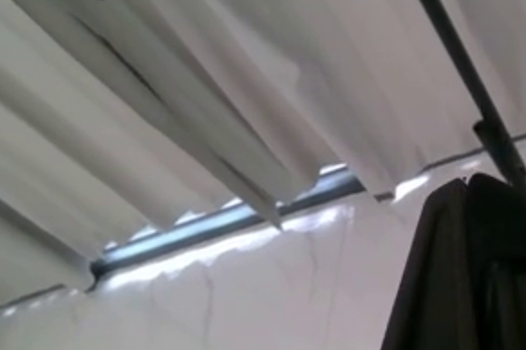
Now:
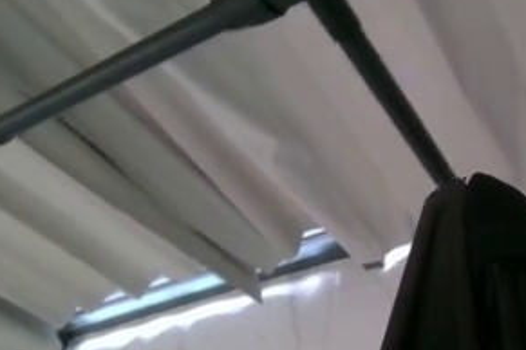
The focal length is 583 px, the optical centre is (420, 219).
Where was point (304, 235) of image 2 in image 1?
[322, 171]
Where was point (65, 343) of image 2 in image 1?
[97, 277]
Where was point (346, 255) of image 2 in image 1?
[361, 188]
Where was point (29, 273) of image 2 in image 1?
[67, 206]
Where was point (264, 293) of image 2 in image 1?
[284, 226]
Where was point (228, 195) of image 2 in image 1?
[253, 127]
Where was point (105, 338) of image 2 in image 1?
[134, 272]
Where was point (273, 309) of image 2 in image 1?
[293, 244]
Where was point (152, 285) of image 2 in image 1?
[179, 222]
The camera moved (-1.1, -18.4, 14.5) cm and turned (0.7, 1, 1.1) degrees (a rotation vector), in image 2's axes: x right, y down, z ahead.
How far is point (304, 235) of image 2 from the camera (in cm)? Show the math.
Same point in image 1: (322, 171)
Lens distortion: small
With the camera's turn undone = (322, 171) rotated by (-0.7, -1, -1.1) degrees = (311, 180)
Shift in y = 180 - 235 = -55 px
Pixels from centre = 180 - 219 = -39 px
Depth = (focal length · move down - pixels from centre · move ahead) / shift = (583 · (-18.4) - (-39) · 14.5) / (-55) = (-10727.2 - (-565.5)) / (-55) = -10161.7 / (-55) = 184.8 cm
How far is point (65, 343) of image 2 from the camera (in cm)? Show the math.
Same point in image 1: (97, 277)
Lens distortion: too large to triangulate
Depth by eye ≈ 226.5 cm
